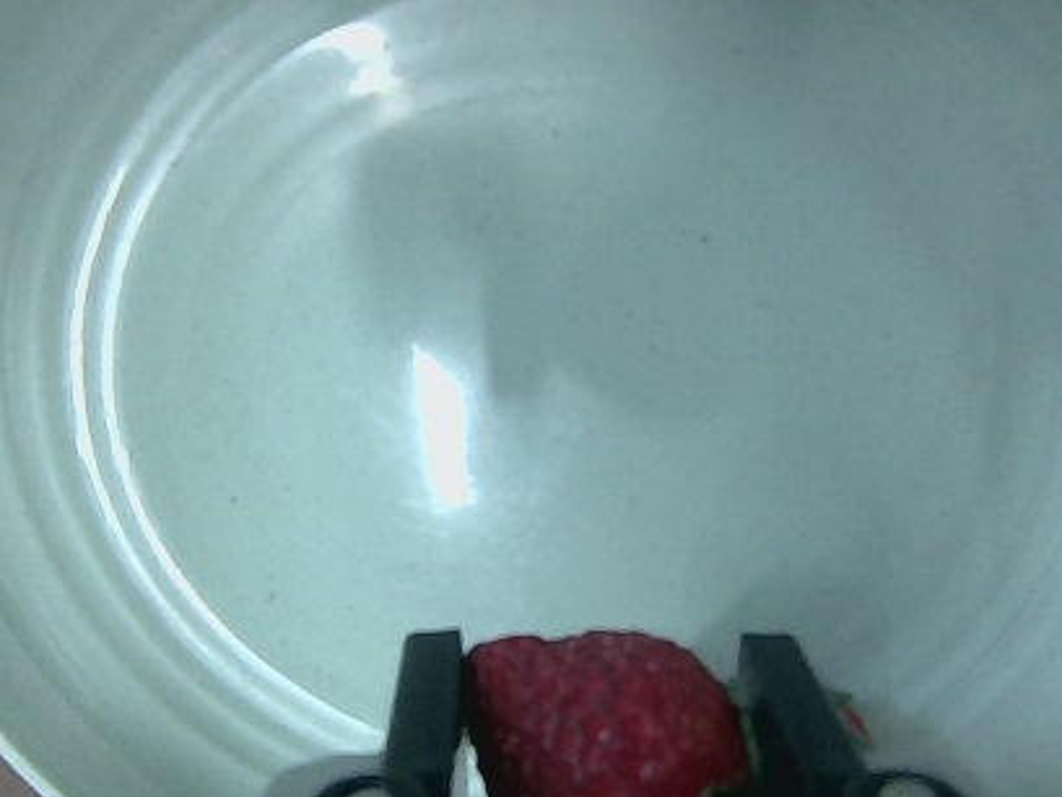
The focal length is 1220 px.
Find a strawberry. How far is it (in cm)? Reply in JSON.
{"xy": [611, 748], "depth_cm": 13.3}
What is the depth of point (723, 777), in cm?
13.5
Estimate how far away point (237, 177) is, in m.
0.167
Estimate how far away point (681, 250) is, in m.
0.171
